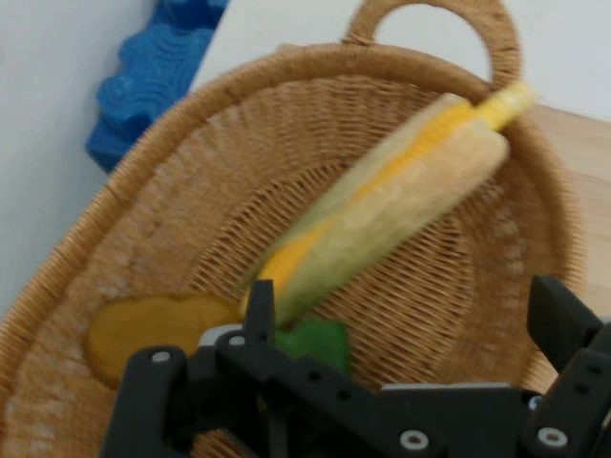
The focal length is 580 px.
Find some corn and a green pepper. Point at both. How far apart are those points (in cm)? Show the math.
Corn: at (400, 200), depth ~ 31.3 cm
Green pepper: at (314, 341), depth ~ 29.4 cm
Gap across the image ~ 8.6 cm
Depth gap = 31.3 - 29.4 = 1.9 cm
Distance = sqrt(gap across the image**2 + depth gap**2) = sqrt(8.6**2 + 1.9**2) = 8.8 cm
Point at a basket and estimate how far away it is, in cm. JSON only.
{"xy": [238, 87], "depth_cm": 36.9}
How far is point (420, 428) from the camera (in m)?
0.095
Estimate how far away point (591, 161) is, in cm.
38.4
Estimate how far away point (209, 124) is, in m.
0.377
